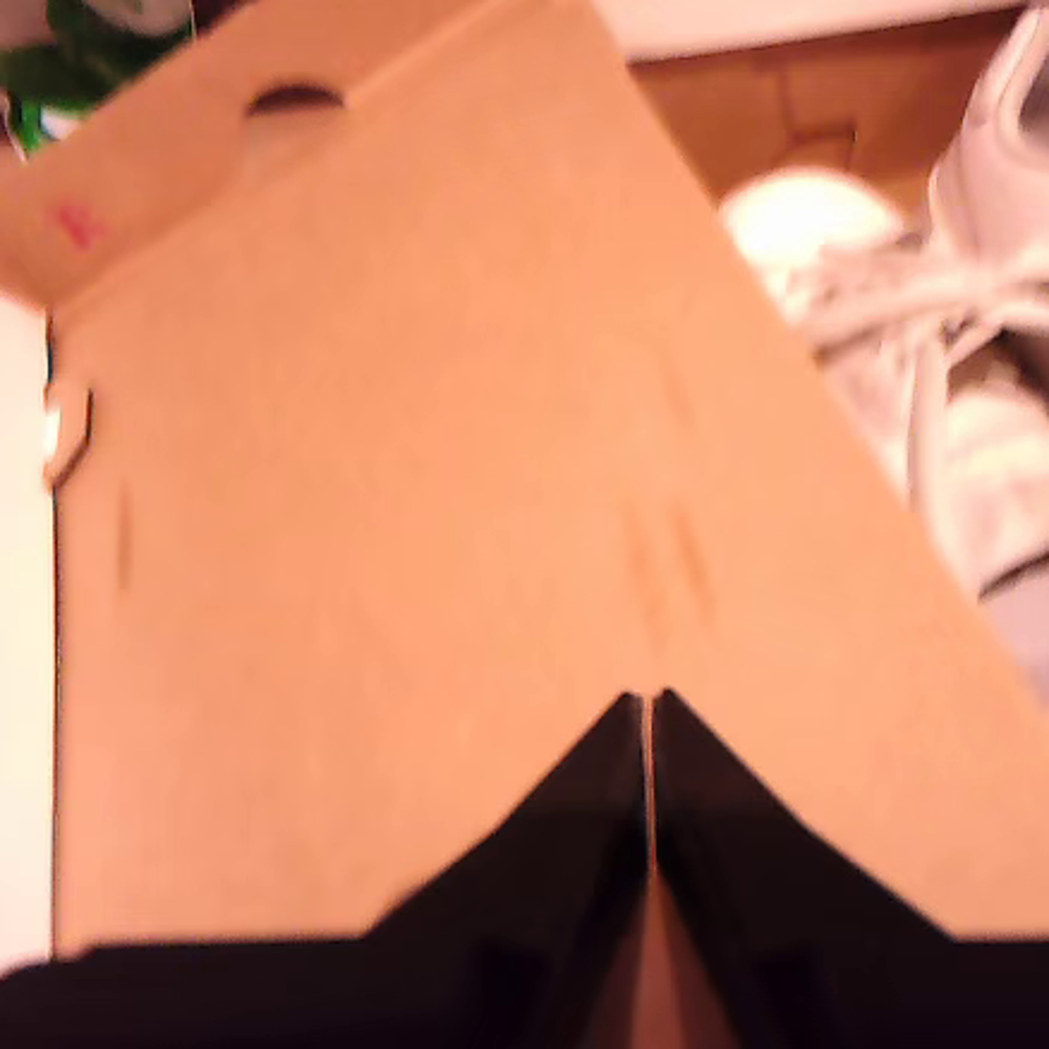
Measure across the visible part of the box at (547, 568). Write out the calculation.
True span ≈ 19.6 cm
Opposite edges: (53, 888), (823, 390)
Span in pixels = √((823 − 53)² + (888 − 390)²) = 917 px
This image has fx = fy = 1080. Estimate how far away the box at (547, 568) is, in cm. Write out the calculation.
Depth = focal length × true span ÷ span in pixels = 1080 × 19.6 ÷ 917 = 23.1 cm
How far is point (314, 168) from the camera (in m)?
0.336
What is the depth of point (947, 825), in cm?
15.8
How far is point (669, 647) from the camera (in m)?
0.197
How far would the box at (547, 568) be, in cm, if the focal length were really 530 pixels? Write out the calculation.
Depth = focal length × true span ÷ span in pixels = 530 × 19.6 ÷ 917 = 11.3 cm
